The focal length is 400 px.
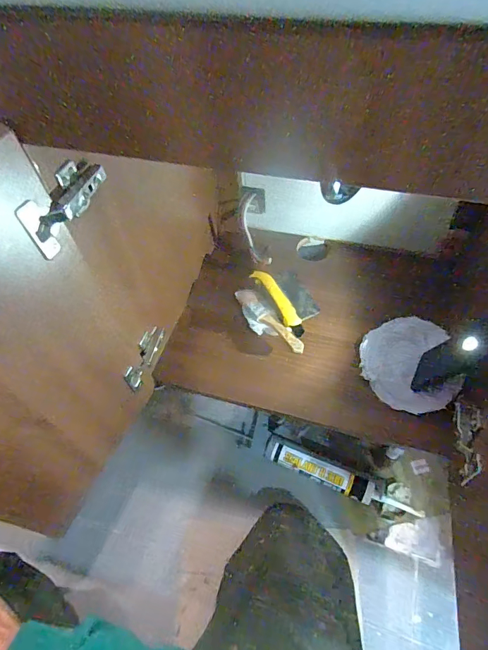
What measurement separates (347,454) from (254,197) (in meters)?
0.57

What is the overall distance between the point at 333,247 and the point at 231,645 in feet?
2.21

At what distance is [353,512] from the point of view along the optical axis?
2.465 feet

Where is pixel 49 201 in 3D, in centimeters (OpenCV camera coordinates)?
(-19.5, -12.3, 39.4)

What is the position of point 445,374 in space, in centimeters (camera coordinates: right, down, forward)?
(30.8, 7.6, 60.4)

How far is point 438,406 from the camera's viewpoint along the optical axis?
59.4cm

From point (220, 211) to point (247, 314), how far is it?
9.94 inches

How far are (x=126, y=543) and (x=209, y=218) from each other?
2.168ft

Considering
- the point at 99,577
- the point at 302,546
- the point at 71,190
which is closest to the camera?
the point at 71,190

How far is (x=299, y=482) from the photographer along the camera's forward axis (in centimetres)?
77.9

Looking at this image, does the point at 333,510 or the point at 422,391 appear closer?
the point at 422,391

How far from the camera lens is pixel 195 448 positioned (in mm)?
843

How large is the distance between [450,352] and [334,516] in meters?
0.38

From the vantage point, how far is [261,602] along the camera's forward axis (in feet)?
1.73

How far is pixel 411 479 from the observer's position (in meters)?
0.80

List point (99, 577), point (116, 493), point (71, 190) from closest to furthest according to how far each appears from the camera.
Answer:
point (71, 190) → point (99, 577) → point (116, 493)

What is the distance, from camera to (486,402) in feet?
1.75

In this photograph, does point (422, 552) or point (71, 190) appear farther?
point (422, 552)

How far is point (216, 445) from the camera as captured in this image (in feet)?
2.76

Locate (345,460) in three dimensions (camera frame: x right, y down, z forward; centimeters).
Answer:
(20.0, 26.5, 77.5)

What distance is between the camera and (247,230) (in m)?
0.85

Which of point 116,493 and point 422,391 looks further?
point 116,493

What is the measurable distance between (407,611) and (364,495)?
0.621ft
